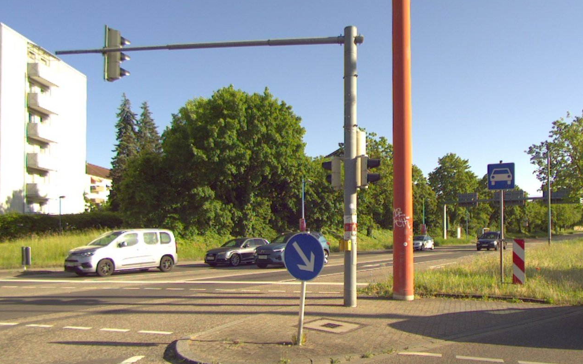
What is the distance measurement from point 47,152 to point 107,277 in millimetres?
37503

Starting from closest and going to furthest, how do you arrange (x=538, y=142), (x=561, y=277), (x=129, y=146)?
(x=561, y=277)
(x=538, y=142)
(x=129, y=146)

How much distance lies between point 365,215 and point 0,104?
36488mm

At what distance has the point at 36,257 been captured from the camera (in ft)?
87.2

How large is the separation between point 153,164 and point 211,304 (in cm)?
2838

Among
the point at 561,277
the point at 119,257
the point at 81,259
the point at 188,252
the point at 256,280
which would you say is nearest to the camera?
the point at 561,277

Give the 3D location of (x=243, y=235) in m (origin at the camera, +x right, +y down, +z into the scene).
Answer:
(-4.12, 4.46, 38.76)

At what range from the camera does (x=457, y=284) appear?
10.1 meters

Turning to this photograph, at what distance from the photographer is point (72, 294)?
1123cm

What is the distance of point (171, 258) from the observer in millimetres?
19761

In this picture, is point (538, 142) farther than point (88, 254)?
Yes

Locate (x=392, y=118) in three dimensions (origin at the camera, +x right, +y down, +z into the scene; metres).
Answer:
(2.19, -1.31, 9.93)

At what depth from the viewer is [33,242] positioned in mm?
30245

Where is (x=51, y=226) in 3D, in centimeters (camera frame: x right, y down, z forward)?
(-1906, 346, 3689)

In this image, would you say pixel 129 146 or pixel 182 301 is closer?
pixel 182 301

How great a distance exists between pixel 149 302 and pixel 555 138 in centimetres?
3969

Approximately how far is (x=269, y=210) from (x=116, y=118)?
3696cm

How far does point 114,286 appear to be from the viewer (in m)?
12.9

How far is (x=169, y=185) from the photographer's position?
120ft

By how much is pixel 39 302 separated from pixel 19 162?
39.3m

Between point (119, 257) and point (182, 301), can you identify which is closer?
point (182, 301)

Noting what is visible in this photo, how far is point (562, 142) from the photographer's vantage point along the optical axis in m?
38.8

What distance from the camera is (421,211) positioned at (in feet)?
222
